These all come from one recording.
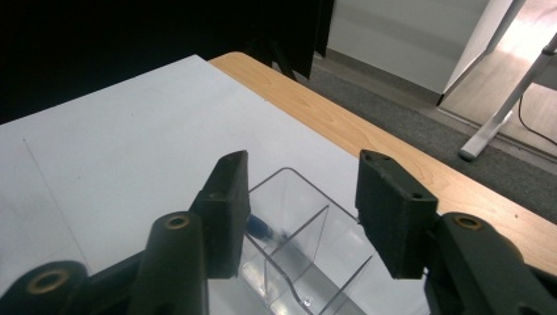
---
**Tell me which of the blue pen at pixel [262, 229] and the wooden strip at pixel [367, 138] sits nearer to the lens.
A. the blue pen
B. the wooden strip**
A

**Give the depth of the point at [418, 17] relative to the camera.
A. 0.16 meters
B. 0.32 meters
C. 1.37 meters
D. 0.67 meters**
C

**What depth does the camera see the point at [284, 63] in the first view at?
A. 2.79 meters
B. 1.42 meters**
B

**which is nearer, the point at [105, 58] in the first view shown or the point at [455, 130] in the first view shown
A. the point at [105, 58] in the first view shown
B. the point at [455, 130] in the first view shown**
A

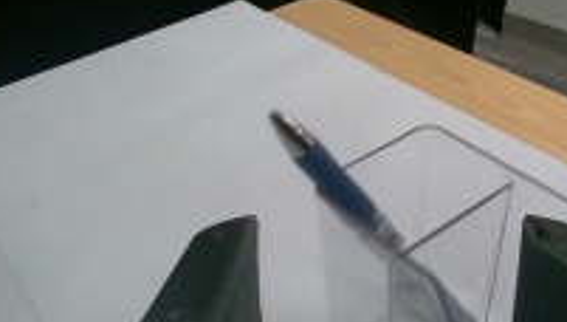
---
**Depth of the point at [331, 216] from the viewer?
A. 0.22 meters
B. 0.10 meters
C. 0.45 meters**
A

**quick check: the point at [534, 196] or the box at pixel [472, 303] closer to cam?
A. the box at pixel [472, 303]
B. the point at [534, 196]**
B

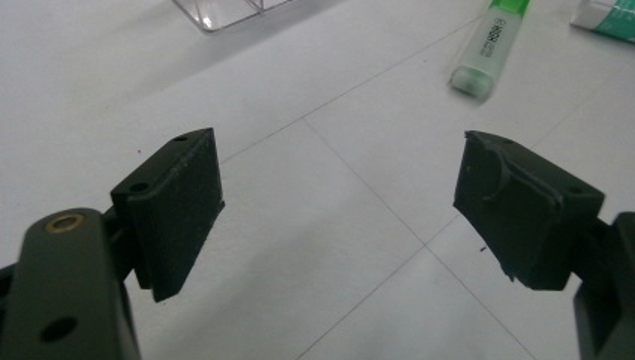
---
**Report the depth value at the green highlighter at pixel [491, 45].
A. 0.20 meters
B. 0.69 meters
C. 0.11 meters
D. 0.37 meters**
A

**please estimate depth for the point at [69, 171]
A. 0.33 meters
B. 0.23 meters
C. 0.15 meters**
C

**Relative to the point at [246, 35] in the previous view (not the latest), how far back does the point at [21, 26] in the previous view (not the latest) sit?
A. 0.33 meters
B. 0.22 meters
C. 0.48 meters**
C

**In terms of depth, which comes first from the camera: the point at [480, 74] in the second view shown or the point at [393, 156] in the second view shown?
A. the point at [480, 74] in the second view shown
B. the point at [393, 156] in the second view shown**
B

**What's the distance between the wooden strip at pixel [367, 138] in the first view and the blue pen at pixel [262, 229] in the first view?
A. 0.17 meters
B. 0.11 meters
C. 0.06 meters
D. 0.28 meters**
D

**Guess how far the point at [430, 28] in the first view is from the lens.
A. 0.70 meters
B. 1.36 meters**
B

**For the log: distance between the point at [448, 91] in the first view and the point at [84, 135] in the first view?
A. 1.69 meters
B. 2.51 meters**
A

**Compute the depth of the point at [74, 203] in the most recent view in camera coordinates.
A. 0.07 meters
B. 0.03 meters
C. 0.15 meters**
C

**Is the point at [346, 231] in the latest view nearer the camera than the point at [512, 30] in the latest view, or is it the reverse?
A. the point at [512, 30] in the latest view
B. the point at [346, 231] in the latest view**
B

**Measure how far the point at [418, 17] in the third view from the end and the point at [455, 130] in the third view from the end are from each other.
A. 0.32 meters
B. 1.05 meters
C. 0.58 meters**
C

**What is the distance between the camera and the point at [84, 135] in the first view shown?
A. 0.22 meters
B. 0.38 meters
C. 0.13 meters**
B

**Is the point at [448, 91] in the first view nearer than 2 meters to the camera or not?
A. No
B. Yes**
B

